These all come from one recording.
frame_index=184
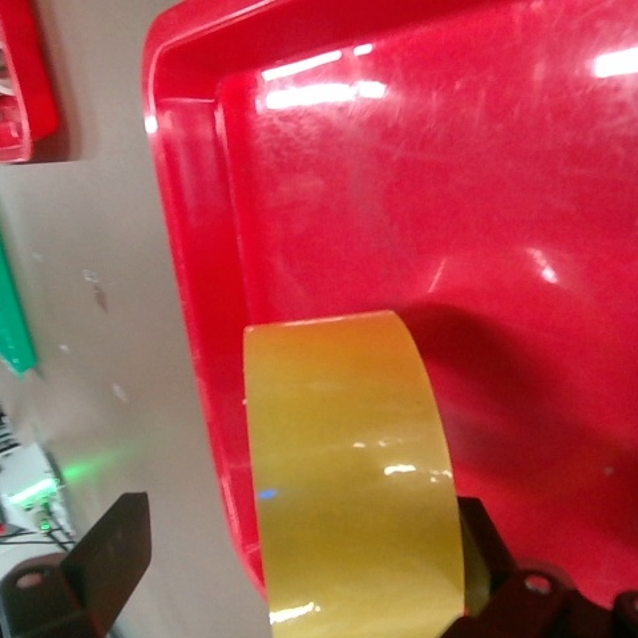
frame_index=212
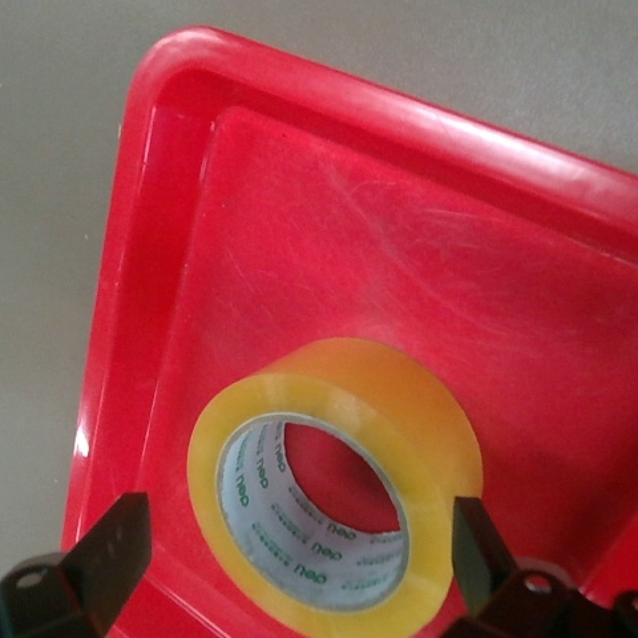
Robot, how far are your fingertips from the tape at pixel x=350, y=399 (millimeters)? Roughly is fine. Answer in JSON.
{"answer_mm": 37}
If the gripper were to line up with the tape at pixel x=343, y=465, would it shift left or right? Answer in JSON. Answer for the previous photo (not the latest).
{"answer": "right"}
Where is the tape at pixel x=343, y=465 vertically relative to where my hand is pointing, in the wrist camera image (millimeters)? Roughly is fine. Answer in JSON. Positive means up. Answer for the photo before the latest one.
{"up_mm": 28}
